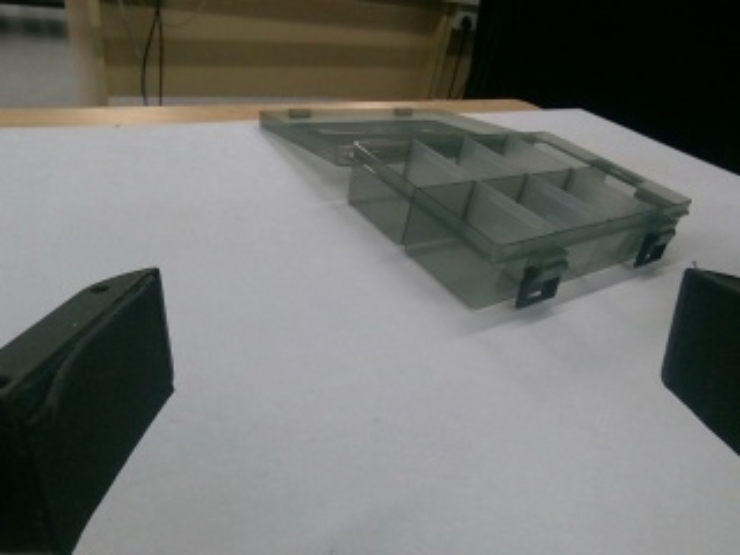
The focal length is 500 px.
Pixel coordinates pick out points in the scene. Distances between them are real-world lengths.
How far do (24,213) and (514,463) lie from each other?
26.8 cm

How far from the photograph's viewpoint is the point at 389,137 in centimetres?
33.0

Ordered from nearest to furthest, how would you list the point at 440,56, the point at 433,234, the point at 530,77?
1. the point at 433,234
2. the point at 530,77
3. the point at 440,56

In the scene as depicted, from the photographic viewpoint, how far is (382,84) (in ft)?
6.025

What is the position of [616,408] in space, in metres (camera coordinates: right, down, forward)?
(0.109, 0.058, 0.223)

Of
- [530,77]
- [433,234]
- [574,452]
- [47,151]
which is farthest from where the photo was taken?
[530,77]

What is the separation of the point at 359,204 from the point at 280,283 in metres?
0.096

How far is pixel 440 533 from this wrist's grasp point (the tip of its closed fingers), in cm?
9.4

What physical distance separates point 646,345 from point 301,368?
0.604 ft

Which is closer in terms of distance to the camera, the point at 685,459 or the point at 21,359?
the point at 21,359

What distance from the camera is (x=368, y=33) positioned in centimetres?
169.4

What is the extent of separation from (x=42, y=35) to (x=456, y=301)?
3.656 metres

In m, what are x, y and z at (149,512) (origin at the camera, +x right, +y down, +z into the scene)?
(-0.066, 0.070, 0.148)

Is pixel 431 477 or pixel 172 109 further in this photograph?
pixel 172 109

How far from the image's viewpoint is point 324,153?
1.167 ft

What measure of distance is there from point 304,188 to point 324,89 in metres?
1.517

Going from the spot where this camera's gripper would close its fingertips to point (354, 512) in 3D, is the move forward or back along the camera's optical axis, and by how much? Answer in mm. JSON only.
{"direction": "forward", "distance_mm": 49}

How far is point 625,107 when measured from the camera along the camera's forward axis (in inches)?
46.44

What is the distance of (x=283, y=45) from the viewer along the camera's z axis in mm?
1577

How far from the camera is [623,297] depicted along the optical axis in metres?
0.302

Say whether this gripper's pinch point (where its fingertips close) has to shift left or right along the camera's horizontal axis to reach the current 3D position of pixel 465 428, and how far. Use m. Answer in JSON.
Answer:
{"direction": "right", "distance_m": 0.029}

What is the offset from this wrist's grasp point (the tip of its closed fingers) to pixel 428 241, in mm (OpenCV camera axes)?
(24, -22, 166)

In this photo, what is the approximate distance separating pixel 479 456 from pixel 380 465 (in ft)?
0.129

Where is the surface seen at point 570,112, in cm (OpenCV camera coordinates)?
(26.5, -22.0, 66.7)

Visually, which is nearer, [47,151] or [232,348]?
[232,348]

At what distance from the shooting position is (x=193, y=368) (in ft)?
0.647

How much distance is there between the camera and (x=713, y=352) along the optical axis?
85 millimetres
